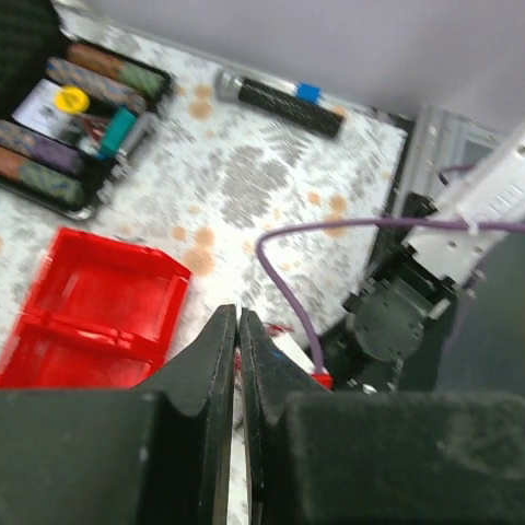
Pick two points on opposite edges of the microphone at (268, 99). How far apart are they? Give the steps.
Actual size: about 22.3 cm
Edges: (214, 80), (340, 124)
Apparent size = sqrt((340 - 214)^2 + (124 - 80)^2) = 133 px
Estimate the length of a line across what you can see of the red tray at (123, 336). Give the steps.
Actual size: about 18.1 cm
Edges: (25, 302), (168, 347)
Apparent size = sqrt((168 - 25)^2 + (347 - 302)^2) = 150 px
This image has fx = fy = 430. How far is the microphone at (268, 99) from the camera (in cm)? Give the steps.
Distance = focal length * actual size / apparent size = 430 * 22.3 / 133 = 72.1 cm
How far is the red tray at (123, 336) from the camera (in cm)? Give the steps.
Distance = focal length * actual size / apparent size = 430 * 18.1 / 150 = 51.9 cm
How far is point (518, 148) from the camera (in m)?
0.321
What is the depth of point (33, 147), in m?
0.632
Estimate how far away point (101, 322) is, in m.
0.589
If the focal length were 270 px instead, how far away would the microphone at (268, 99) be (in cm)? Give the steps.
Distance = focal length * actual size / apparent size = 270 * 22.3 / 133 = 45.3 cm
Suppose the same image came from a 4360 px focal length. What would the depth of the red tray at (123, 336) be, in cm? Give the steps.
Distance = focal length * actual size / apparent size = 4360 * 18.1 / 150 = 526.1 cm
